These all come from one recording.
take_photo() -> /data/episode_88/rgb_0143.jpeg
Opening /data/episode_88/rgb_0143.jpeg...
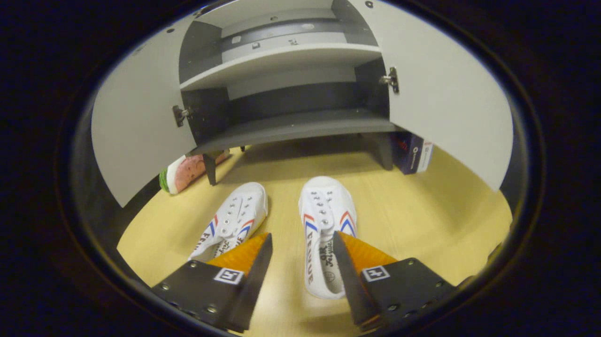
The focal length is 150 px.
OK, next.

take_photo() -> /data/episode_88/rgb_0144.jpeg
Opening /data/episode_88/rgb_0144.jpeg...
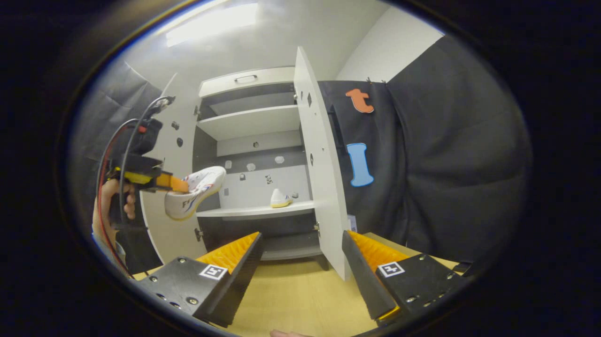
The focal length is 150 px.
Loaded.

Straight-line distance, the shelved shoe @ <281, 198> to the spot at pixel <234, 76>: 74.4 centimeters.
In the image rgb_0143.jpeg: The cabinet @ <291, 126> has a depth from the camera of 31.7 centimeters.
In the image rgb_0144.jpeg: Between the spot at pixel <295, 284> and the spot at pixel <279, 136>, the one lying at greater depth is the spot at pixel <279, 136>.
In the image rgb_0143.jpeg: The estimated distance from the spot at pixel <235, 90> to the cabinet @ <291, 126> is 36.4 centimeters.
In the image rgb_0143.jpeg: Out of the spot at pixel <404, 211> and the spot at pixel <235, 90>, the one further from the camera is the spot at pixel <235, 90>.
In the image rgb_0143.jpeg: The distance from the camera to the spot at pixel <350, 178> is 33.4 centimeters.
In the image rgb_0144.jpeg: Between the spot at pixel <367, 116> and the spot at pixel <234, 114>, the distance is 90.1 centimeters.
